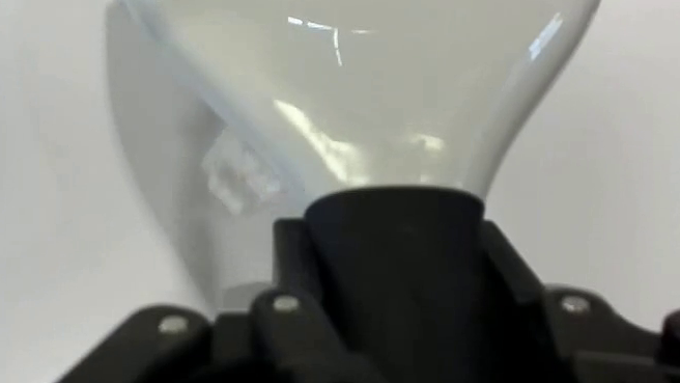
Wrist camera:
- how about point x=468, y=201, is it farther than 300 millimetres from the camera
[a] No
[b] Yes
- a
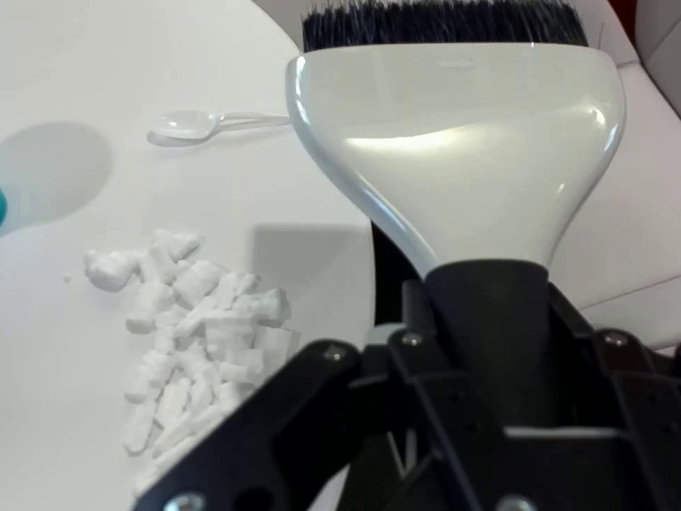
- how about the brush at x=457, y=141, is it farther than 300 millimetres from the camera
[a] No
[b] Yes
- a
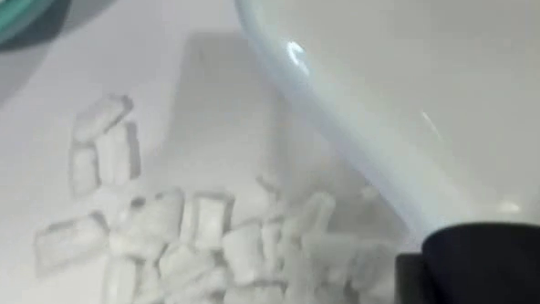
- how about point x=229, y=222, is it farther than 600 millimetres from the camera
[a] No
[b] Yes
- a
